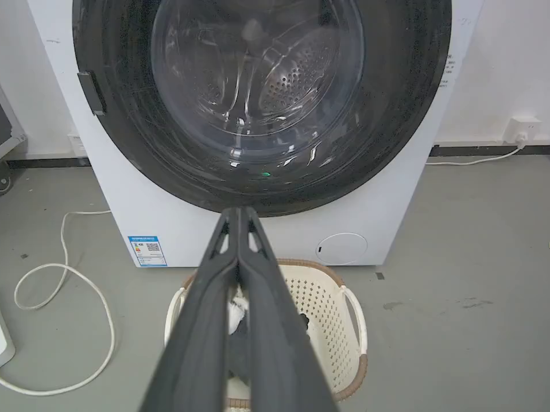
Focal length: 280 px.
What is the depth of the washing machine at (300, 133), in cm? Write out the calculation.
Physical size ≈ 59.6 cm
Opposite edges: (79, 133), (436, 133)
Size in the image = 436 − 79 = 357 px
Depth = focal length × physical size ÷ size in the image = 280 × 59.6 ÷ 357 = 46.7 cm
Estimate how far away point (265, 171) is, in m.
0.48
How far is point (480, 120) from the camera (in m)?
0.99
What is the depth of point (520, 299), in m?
0.61
